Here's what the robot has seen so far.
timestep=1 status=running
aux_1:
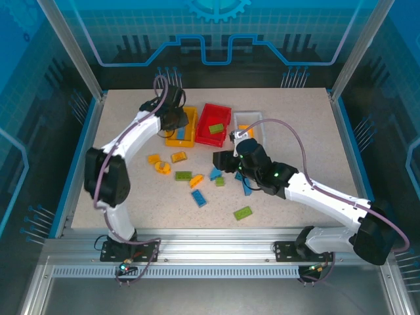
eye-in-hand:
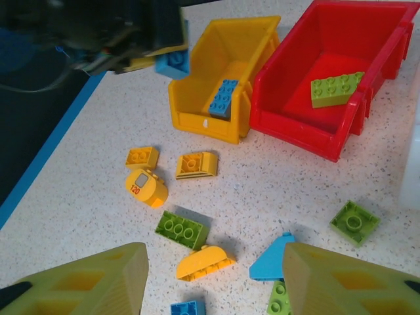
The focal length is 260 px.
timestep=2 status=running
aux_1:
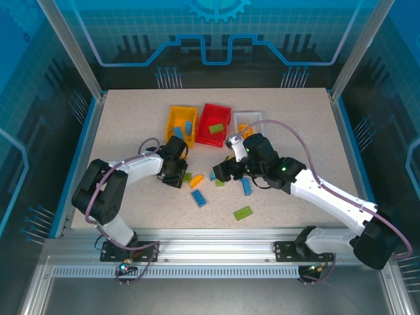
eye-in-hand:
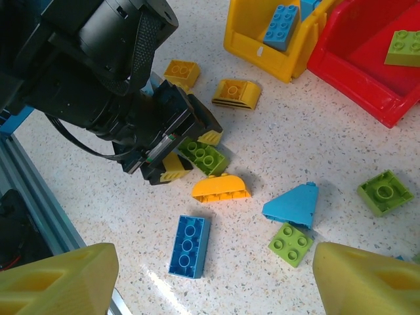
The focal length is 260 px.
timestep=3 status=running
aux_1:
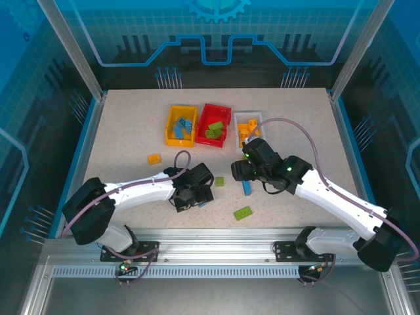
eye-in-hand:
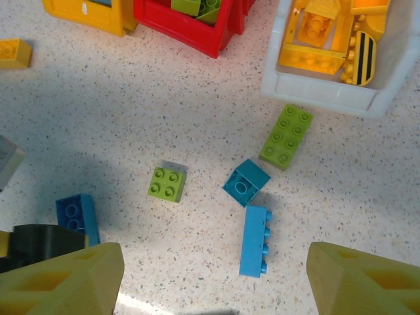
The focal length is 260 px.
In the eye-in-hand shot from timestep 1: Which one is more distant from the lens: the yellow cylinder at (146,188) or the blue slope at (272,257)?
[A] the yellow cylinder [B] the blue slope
A
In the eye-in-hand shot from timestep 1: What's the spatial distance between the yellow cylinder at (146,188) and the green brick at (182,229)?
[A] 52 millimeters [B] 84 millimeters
B
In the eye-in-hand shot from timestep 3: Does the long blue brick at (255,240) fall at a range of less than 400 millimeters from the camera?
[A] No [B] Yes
B
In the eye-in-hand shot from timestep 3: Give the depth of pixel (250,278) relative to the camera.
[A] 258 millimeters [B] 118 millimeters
A
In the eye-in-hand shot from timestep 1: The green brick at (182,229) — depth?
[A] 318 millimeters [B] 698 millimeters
A
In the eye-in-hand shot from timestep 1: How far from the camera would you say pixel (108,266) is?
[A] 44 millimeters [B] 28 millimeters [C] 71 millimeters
C
